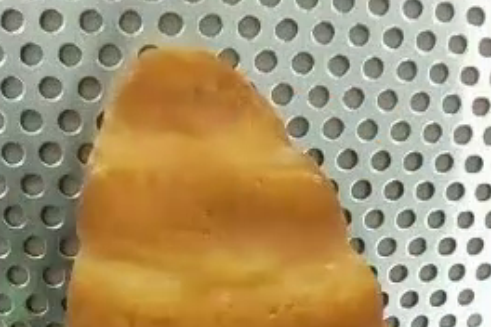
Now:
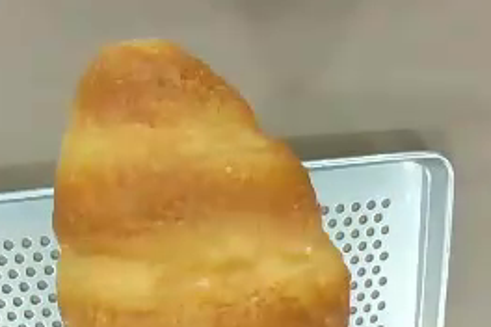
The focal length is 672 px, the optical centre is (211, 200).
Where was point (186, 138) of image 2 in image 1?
moved
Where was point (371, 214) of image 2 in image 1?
out of view
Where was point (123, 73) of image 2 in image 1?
moved
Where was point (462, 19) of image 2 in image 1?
out of view
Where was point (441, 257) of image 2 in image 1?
out of view
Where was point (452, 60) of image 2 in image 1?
out of view
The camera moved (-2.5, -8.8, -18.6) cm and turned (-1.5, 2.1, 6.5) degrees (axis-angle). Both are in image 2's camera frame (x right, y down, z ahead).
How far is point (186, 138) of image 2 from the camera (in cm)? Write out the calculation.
Same point in image 1: it moved, so can't triangulate
Estimated depth ≈ 10.4 cm
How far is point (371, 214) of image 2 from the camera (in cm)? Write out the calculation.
Same point in image 1: out of view, so can't triangulate
Estimated depth ≈ 31.9 cm
